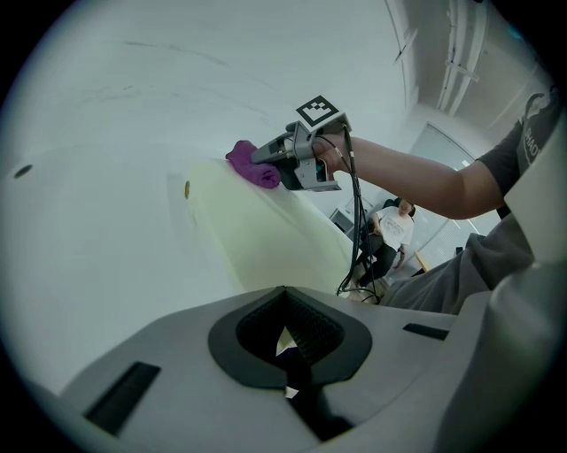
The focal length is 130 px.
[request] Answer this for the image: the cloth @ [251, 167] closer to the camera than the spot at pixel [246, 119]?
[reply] yes
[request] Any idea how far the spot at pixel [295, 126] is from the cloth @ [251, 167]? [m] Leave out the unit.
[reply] 0.116
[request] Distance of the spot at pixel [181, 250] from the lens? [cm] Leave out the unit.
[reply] 16.2
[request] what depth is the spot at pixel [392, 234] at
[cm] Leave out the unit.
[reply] 155.1
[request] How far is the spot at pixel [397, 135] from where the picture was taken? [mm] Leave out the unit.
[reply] 1536
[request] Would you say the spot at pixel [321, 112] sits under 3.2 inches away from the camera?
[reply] no
